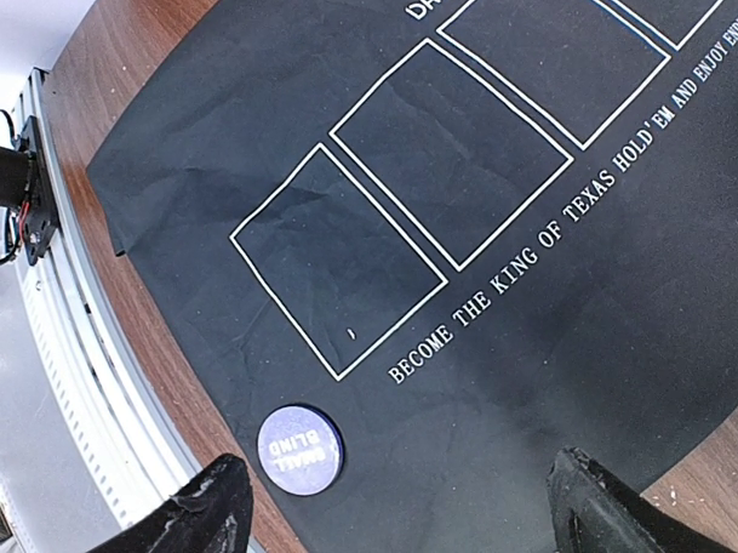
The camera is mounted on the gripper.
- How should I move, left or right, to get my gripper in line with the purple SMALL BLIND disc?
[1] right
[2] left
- [2] left
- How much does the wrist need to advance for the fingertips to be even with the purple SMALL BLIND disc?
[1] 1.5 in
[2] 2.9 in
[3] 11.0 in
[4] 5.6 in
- [2] 2.9 in
